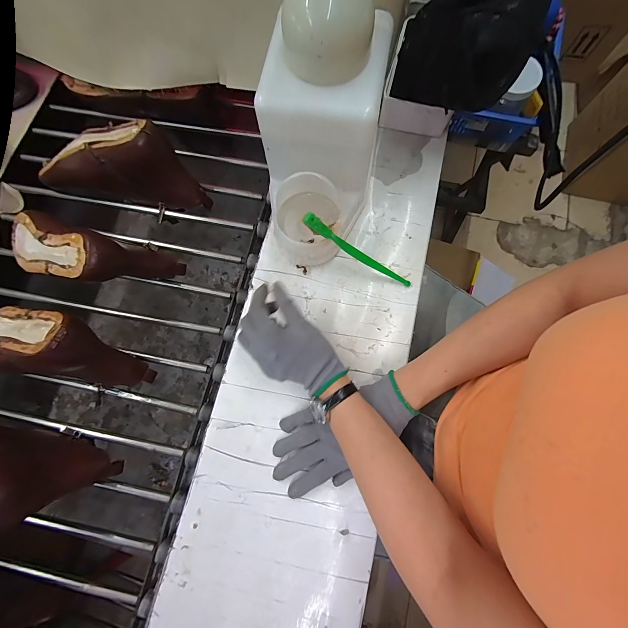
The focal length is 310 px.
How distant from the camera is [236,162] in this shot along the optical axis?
1.756 feet

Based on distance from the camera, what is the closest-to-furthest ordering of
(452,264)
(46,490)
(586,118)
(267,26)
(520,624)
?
(520,624), (46,490), (267,26), (452,264), (586,118)

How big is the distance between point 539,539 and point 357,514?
0.799 feet

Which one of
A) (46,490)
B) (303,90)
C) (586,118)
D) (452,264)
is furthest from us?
(586,118)

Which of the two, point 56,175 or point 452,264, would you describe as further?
point 452,264

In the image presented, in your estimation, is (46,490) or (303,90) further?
(46,490)

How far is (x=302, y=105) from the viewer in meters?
0.315

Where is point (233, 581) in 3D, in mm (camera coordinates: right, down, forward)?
(-92, 305, 353)

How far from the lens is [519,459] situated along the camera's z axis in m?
0.200

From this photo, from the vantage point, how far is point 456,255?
0.998m

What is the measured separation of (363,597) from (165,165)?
61.1 cm

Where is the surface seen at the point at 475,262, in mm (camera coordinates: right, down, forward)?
(525, -167, 1002)

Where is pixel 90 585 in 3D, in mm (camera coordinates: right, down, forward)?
(-289, 350, 399)

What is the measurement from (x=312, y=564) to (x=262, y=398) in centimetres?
19.8

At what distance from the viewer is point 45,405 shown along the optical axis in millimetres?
614

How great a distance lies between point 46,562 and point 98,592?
82 mm

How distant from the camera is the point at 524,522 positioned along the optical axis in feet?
0.588

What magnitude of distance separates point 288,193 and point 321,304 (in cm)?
15.6

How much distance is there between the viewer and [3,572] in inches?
15.58

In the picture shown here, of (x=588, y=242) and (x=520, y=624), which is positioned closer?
(x=520, y=624)

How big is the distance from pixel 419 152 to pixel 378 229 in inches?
5.89

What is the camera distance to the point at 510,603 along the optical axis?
204 mm

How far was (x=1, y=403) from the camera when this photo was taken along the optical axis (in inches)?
22.56
